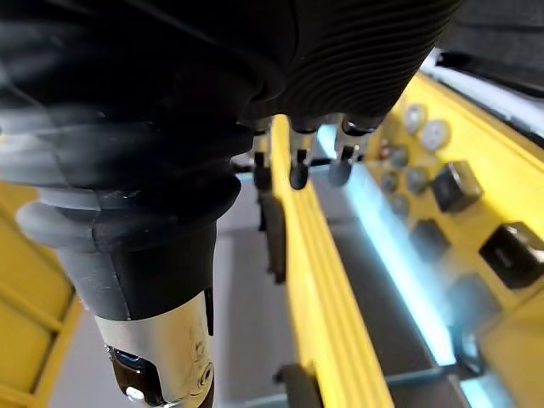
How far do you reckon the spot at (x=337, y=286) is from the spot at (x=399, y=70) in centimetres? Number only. 34.5
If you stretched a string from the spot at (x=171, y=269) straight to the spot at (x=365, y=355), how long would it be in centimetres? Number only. 32.9
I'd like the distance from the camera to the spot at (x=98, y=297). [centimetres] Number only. 7.7
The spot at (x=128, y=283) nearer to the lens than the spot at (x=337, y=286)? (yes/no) Yes.
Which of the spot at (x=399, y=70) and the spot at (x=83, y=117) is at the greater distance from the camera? spot at (x=399, y=70)
